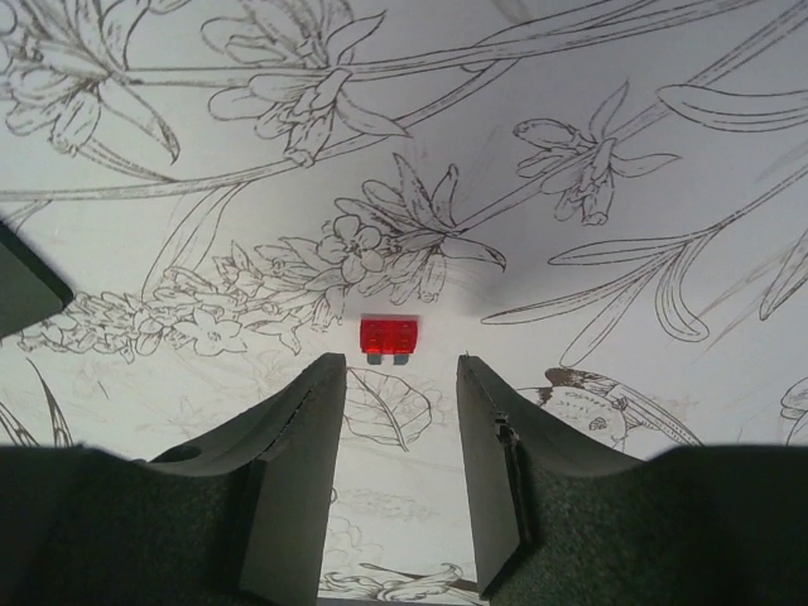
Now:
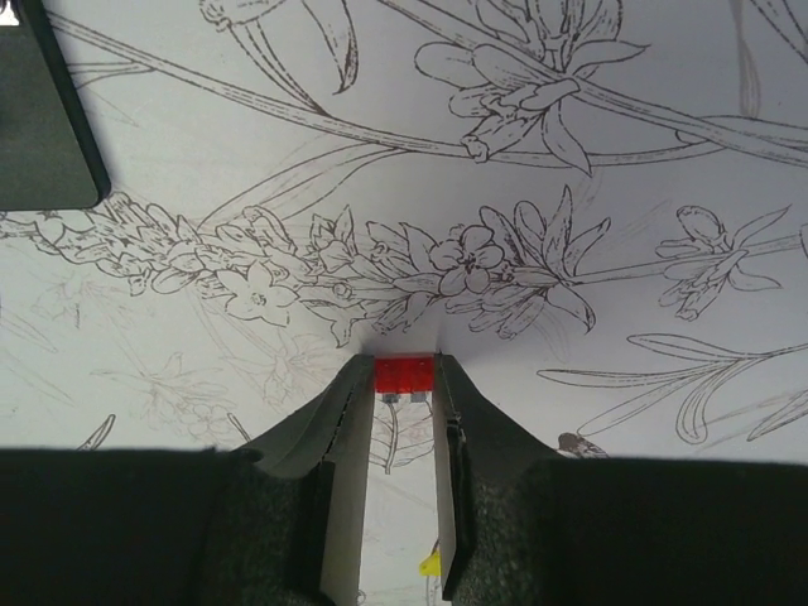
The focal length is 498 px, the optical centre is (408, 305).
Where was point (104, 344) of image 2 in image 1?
[131, 405]
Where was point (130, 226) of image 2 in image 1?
[99, 313]
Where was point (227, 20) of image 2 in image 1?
[74, 146]
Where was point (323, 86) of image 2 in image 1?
[161, 162]
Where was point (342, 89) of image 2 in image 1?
[175, 157]
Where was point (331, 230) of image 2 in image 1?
[232, 264]
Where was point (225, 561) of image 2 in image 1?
on the gripper
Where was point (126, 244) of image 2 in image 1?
[104, 327]
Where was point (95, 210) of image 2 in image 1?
[71, 310]
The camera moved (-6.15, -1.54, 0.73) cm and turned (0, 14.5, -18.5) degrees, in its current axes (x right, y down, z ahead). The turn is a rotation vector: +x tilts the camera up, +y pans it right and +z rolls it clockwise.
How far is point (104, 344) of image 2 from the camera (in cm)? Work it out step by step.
Match in image 1: (131, 405)
Lens distortion: small
With the camera's turn undone = (131, 405) rotated by (0, -14.5, 18.5) degrees = (-87, 290)
Disparity in x = -87 - 104 = -191 px
Pixels from centre = -87 - 408 = -495 px
Depth = (focal length * move right - pixels from centre * move ahead) / disparity = (498 * (-6.15) - (-495) * 0.73) / (-191) = (-3062.7 - (-361.35)) / (-191) = -2701.35 / (-191) = 14.1 cm
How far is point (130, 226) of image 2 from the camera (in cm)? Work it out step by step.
Match in image 1: (99, 313)
Lens distortion: small
With the camera's turn undone = (99, 313) rotated by (0, -14.5, 18.5) degrees = (-93, 171)
Disparity in x = -93 - 130 = -223 px
Pixels from centre = -93 - 408 = -501 px
Depth = (focal length * move right - pixels from centre * move ahead) / disparity = (498 * (-6.15) - (-501) * 0.73) / (-223) = (-3062.7 - (-365.73)) / (-223) = -2696.97 / (-223) = 12.1 cm
